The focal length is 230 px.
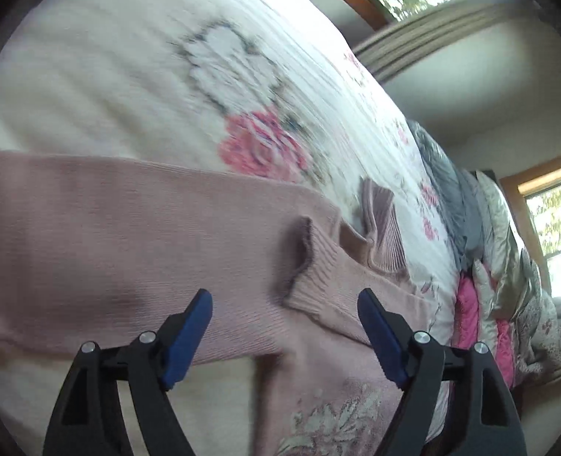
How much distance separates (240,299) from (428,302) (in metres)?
0.540

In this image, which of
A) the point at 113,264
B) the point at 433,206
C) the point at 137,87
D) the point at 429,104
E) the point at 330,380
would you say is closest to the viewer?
the point at 113,264

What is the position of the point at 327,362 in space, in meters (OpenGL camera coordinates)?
(0.057, -0.163, -0.239)

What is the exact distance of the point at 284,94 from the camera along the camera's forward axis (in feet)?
0.884

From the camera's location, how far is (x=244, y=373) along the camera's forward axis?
5.95 inches

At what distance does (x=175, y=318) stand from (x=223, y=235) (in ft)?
0.321

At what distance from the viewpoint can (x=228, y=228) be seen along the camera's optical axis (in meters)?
0.179

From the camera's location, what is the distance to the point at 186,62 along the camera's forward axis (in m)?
0.171

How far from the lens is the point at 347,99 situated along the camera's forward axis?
438 mm

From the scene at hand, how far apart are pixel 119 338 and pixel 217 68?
0.861 feet

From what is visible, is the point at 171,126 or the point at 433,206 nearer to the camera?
the point at 171,126

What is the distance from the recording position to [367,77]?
2.602ft

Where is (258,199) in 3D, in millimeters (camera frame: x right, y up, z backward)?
(-20, 26, -206)

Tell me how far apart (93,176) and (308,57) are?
442mm

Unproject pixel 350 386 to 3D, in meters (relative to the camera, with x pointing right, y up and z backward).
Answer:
(0.098, -0.224, -0.254)

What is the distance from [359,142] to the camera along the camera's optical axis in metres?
0.416

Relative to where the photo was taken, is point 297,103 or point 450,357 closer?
point 450,357

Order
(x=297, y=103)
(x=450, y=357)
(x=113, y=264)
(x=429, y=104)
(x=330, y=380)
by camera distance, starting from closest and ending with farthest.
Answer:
(x=450, y=357) < (x=113, y=264) < (x=330, y=380) < (x=297, y=103) < (x=429, y=104)

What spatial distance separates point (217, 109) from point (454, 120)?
87.42 inches

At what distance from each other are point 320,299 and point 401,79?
6.016 feet

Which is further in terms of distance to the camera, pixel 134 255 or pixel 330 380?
pixel 330 380

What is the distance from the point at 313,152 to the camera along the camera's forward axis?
0.283 metres

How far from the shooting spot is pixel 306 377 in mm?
210
